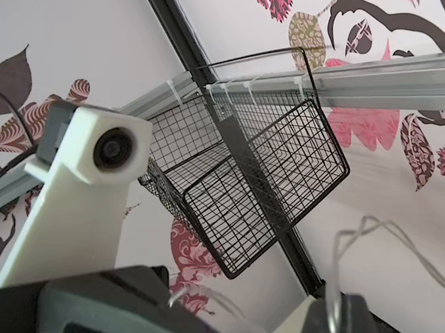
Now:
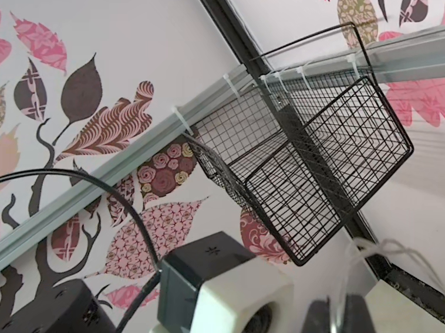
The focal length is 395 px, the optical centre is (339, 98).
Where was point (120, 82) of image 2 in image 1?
[53, 79]
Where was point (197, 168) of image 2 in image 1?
hidden
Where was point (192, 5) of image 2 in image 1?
[140, 7]
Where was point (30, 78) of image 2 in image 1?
out of view
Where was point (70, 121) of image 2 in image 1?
out of view
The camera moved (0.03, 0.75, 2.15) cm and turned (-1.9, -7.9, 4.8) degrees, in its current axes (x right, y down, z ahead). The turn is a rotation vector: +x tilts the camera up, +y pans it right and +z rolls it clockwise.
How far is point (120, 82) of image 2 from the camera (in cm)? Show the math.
Match in image 1: (53, 79)
Lens distortion: small
With the camera's turn undone = (53, 79) rotated by (1.9, 7.9, -4.8) degrees = (128, 88)
Shift in x = 128 - 120 = 8 px, too small to triangulate
Depth ~ 61.2 cm
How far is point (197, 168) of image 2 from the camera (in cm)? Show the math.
Match in image 1: hidden, so can't triangulate
Depth ~ 66.7 cm
